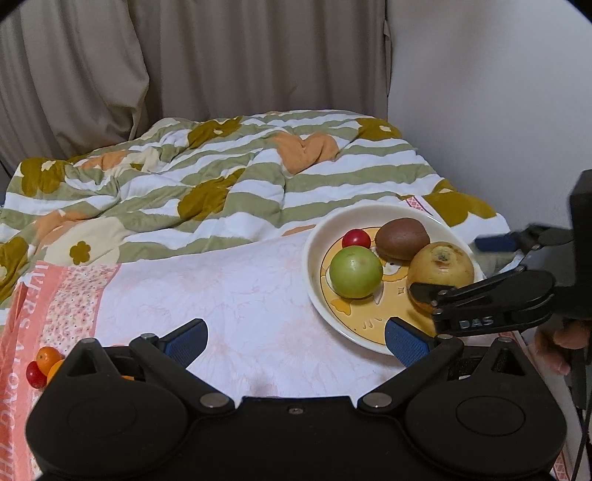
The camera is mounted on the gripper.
Input: Would a 20 mm slot accommodate the apple at <354, 269> widthwise?
Output: no
Input: Compute the depth of the red cherry tomato at <356, 236> in camera coordinates.
Output: 302 mm
Input: What depth would a depth sensor at the camera report for the apple at <354, 269>?
Output: 250 mm
